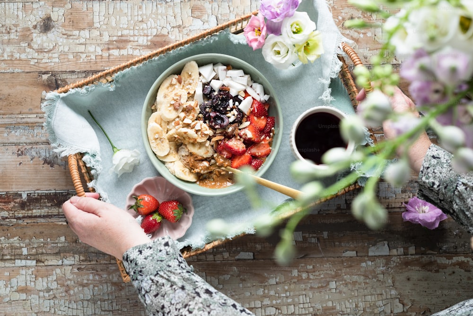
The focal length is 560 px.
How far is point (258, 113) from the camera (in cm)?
75.7
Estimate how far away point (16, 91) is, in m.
0.828
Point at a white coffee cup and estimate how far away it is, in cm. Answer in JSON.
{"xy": [317, 134], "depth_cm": 73.7}
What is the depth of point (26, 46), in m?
0.829
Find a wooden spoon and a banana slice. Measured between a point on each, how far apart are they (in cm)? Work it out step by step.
Wooden spoon: pixel (270, 185), depth: about 73.1 cm
Banana slice: pixel (170, 97), depth: about 74.7 cm
Offset across the image: about 17.6 cm
Depth offset = 74.7 - 73.1 = 1.6 cm
Distance = sqrt(offset across the image^2 + depth offset^2) = sqrt(17.6^2 + 1.6^2) = 17.7 cm
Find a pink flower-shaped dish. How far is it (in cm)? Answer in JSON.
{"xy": [162, 196], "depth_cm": 78.0}
